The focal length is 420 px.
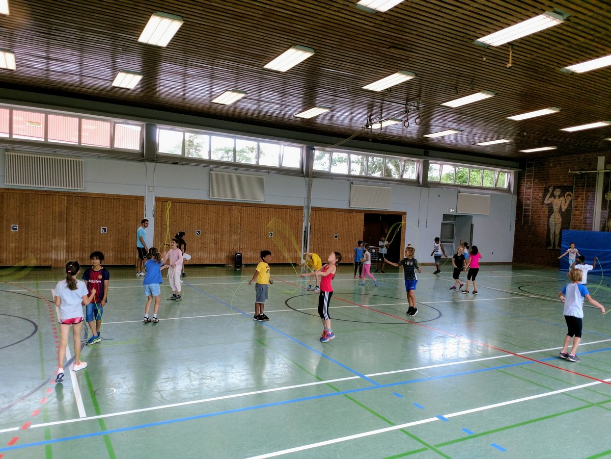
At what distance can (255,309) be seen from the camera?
9.88 meters

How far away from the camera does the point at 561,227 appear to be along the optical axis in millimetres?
27438

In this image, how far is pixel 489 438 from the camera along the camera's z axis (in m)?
4.78

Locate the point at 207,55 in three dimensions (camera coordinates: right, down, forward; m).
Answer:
(-2.80, -4.96, 11.91)

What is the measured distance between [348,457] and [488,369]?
4.05 meters

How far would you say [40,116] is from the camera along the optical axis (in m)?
17.0

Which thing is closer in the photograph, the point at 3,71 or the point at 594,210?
the point at 3,71

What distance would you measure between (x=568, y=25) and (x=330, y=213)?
15.5 meters

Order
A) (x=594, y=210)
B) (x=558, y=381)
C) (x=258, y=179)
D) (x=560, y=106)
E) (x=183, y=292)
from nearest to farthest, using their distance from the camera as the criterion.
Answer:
(x=558, y=381), (x=183, y=292), (x=560, y=106), (x=258, y=179), (x=594, y=210)

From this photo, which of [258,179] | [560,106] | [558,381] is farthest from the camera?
[258,179]

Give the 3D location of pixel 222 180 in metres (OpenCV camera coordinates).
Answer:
(-4.09, -2.43, 20.58)

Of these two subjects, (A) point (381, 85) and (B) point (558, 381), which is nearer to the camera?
(B) point (558, 381)

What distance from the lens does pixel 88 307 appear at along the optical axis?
23.6ft

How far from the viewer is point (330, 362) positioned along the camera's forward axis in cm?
718

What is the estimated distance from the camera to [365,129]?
835 inches

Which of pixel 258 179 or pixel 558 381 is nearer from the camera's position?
pixel 558 381

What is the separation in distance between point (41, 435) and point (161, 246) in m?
15.4

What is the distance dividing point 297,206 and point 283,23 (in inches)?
523

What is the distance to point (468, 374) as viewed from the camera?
694 centimetres

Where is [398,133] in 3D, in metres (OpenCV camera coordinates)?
(4.76, -4.92, 21.34)

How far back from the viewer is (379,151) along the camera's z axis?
24.4m

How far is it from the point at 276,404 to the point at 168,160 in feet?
53.0

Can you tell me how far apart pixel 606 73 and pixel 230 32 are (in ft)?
34.9
